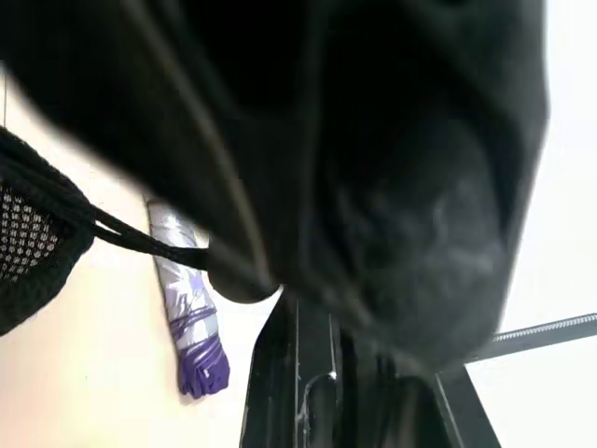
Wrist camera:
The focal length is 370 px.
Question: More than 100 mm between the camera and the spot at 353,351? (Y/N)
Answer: N

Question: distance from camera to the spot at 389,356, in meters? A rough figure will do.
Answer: ~0.06 m

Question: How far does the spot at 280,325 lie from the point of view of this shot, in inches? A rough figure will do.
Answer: ~3 in

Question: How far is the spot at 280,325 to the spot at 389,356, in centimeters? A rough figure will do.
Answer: ~2 cm

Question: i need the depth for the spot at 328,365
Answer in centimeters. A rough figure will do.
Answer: ~6 cm

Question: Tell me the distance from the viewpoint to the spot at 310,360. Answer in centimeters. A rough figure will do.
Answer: ~6 cm

